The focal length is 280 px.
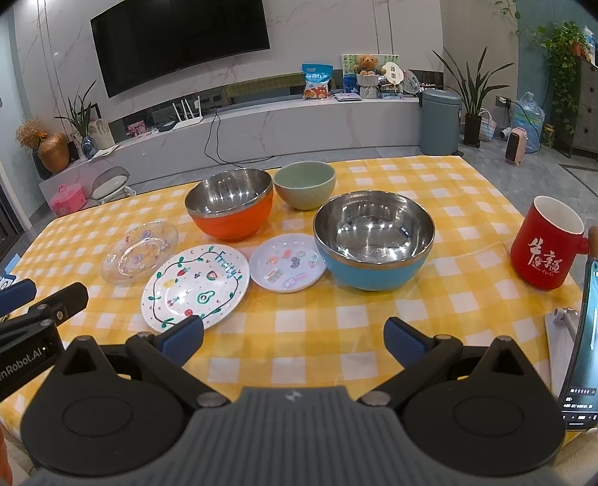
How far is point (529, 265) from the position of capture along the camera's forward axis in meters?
0.236

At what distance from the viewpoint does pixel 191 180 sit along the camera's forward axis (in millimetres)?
1567

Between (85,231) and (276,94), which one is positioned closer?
(85,231)

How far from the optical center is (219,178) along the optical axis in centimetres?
40.5

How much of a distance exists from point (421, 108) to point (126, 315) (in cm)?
169.4

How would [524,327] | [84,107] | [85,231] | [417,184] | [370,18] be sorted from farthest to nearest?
1. [84,107]
2. [370,18]
3. [85,231]
4. [417,184]
5. [524,327]

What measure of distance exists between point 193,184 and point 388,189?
394 millimetres

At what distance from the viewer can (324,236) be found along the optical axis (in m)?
0.290

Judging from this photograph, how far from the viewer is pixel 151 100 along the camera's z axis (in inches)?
61.25

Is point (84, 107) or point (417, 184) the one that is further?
point (84, 107)

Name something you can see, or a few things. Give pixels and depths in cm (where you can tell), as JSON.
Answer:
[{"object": "white fruit-painted plate", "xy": [196, 285], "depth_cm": 32.0}, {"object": "stand", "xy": [558, 352]}, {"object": "blue steel-lined bowl", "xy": [374, 239], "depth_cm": 29.5}, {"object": "red mug", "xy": [548, 249]}, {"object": "small white sticker plate", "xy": [287, 266], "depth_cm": 33.0}, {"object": "clear glass plate", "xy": [138, 251]}]

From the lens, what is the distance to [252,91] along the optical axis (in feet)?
5.197

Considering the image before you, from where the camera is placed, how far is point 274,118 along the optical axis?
1483 mm

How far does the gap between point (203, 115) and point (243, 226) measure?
5.281 ft

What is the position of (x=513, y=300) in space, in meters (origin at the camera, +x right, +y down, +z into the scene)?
(0.245, 0.054, 0.239)

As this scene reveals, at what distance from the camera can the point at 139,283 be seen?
13.66 inches

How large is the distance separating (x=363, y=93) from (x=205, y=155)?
1.054m

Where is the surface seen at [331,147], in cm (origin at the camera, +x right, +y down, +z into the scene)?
(22.2, -63.1, 159.9)
